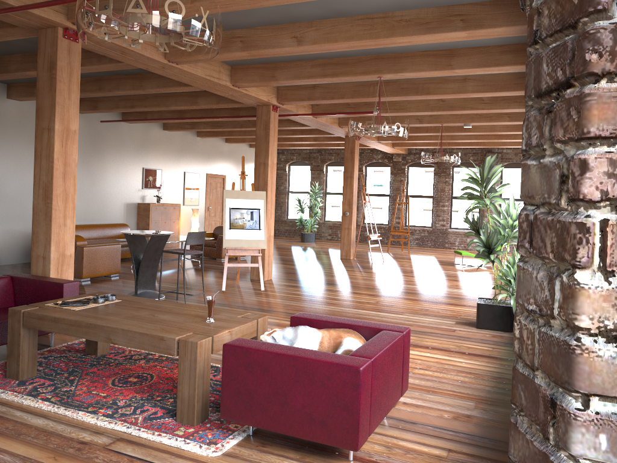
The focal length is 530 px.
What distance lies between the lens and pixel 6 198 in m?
10.1

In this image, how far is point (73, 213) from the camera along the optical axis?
5.57 metres

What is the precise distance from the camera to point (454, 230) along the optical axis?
1703 cm

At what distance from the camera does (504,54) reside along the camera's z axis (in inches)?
249

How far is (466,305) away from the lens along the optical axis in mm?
7795

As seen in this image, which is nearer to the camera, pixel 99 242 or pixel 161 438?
pixel 161 438

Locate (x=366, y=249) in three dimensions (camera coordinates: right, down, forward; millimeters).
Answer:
(1750, 1309, 16229)

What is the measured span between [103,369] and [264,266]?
5108 mm

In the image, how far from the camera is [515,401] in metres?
0.80

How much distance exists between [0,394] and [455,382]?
3430 mm

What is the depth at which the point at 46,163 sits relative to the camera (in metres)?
5.37

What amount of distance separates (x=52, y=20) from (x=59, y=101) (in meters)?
0.77

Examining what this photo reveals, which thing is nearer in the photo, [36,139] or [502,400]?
[502,400]

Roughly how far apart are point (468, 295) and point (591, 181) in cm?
854

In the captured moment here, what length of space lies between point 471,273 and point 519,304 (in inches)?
446

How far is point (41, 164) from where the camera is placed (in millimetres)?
5401

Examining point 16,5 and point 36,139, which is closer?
point 16,5

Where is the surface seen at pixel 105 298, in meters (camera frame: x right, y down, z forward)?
(-1.65, 0.75, 4.34)

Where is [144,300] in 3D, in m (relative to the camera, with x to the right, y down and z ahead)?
(-1.39, 0.79, 4.53)

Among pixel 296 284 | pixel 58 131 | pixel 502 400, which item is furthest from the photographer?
pixel 296 284

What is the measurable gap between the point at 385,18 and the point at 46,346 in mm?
4570

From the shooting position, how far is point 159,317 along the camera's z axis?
12.9 feet

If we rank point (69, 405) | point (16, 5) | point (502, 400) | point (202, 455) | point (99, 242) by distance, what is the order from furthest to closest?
1. point (99, 242)
2. point (16, 5)
3. point (502, 400)
4. point (69, 405)
5. point (202, 455)
